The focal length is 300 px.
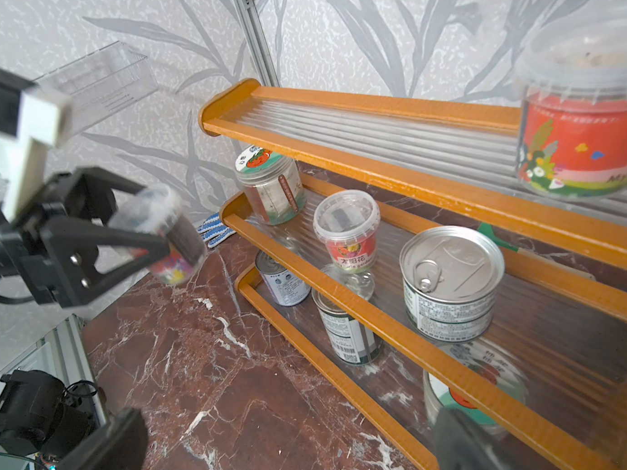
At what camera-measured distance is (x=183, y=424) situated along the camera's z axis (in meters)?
0.44

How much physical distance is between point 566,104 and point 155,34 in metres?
0.75

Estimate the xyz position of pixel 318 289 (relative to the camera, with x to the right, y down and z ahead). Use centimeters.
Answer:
(0.4, 5.9, 35.0)

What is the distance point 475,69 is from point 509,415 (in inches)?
19.09

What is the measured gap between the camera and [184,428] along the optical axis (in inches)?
17.10

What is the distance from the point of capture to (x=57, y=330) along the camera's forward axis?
653mm

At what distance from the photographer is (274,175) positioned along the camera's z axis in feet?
1.32

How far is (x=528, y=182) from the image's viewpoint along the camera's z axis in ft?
0.62

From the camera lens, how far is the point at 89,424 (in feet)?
1.52

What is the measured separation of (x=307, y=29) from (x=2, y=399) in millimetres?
801

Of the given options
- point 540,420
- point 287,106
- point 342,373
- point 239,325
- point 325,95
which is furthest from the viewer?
point 239,325

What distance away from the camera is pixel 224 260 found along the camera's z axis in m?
0.67

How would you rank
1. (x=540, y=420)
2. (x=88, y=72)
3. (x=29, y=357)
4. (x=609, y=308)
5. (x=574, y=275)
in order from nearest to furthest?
(x=540, y=420)
(x=609, y=308)
(x=574, y=275)
(x=88, y=72)
(x=29, y=357)

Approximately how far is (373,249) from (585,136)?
0.678 ft

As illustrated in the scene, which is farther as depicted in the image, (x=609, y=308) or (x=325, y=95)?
(x=325, y=95)

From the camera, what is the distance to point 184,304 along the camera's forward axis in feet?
1.99

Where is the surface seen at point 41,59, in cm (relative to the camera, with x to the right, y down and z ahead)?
(-49.9, -30.0, 52.9)

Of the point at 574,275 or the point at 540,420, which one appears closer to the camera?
the point at 540,420

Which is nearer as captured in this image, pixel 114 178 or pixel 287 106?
pixel 114 178

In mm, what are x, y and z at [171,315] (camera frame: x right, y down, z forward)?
(-291, 155, 595)

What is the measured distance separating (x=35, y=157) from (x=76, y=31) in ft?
1.74

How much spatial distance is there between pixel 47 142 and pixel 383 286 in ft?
1.03

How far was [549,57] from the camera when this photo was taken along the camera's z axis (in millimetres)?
156
